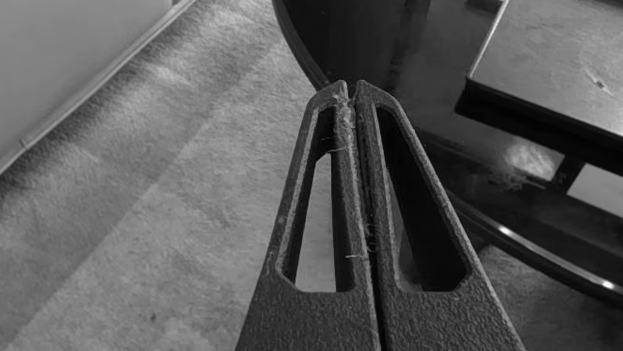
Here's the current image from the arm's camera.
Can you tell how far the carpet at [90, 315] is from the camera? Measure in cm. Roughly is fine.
87

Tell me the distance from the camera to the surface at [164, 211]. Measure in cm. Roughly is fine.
100

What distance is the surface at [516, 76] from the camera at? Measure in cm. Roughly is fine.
57

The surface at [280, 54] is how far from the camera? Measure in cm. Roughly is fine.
127

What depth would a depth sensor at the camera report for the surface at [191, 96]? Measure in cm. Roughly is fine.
117

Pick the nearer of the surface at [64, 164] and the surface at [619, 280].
surface at [619, 280]

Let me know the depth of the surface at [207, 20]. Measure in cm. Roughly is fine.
132

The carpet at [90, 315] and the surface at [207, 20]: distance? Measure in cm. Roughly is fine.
70

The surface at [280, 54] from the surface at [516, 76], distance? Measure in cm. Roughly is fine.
76

